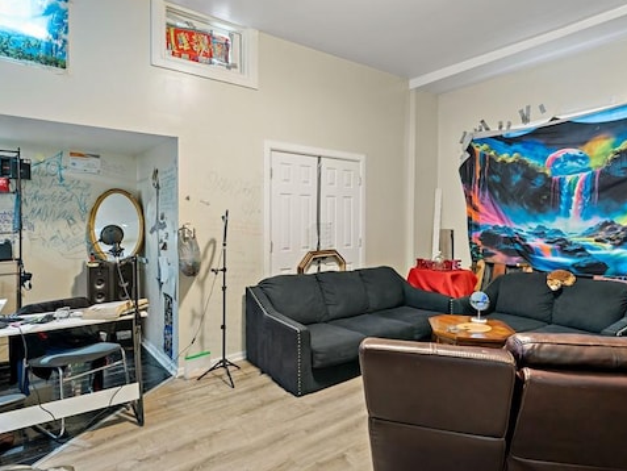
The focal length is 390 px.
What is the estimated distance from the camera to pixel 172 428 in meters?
2.66

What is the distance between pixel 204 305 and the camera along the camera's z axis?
3671 mm

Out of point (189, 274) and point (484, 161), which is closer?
point (189, 274)

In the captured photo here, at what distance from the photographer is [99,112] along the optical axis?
306 centimetres

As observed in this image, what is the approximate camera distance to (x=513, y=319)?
12.7 feet

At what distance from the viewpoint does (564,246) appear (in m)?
4.00

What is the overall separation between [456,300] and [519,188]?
1507mm

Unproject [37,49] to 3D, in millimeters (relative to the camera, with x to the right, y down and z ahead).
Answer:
(-1978, -1337, 2808)

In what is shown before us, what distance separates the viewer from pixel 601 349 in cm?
142

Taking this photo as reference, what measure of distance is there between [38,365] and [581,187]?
15.8 feet

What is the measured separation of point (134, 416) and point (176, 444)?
534 millimetres

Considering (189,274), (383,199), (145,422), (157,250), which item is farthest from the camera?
(383,199)

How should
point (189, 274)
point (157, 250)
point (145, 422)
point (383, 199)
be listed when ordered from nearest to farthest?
point (145, 422)
point (189, 274)
point (157, 250)
point (383, 199)

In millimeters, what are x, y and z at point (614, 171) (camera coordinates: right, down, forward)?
(2918, -618, 3630)

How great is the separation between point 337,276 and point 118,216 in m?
2.52

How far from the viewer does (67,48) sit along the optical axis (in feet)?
9.54

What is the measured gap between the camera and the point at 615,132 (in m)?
3.62

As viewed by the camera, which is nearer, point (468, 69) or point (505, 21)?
point (505, 21)

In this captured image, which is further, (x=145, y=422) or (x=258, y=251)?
(x=258, y=251)

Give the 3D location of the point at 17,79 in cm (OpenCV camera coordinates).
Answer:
(-208, -110, 276)

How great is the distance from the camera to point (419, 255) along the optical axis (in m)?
5.28

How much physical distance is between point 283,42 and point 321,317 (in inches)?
112

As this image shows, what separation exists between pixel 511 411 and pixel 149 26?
3670mm
